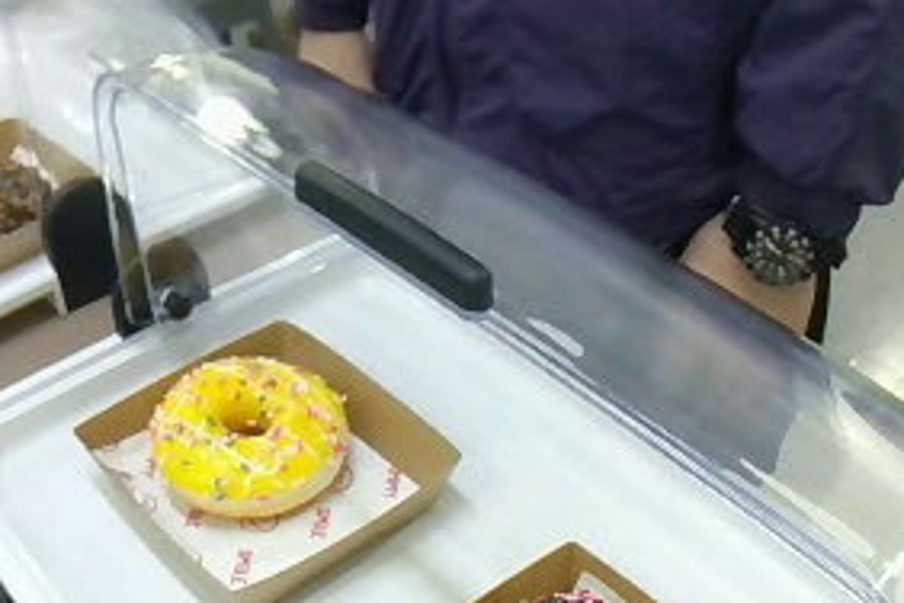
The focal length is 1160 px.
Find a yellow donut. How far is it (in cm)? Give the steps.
Pixel: (251, 428)
Opposite edges: (152, 436), (344, 436)
Size in pixels = 344 - 152 = 192 px
Actual size ≈ 8.6 cm
Distance from the camera = focal length * actual size / size in pixels = 1160 * 8.6 / 192 = 52.0 cm
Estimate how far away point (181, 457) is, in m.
0.513
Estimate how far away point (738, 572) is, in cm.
47.8
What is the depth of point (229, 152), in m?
0.412
